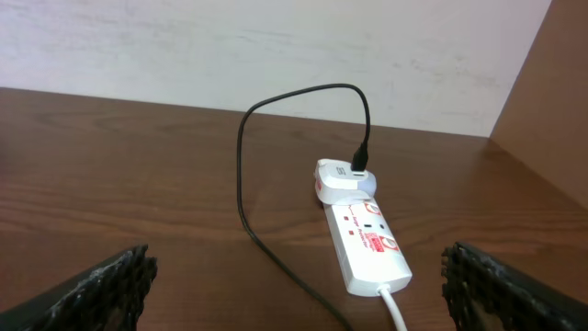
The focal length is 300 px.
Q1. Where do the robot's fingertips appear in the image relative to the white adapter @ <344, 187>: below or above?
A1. Below.

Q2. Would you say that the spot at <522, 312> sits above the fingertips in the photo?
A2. No.

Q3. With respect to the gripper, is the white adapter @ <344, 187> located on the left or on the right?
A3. right

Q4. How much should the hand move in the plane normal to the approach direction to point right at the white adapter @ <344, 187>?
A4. 6.1 centimeters right / 10.1 centimeters down.

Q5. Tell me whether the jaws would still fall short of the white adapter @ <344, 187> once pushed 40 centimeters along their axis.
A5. No.

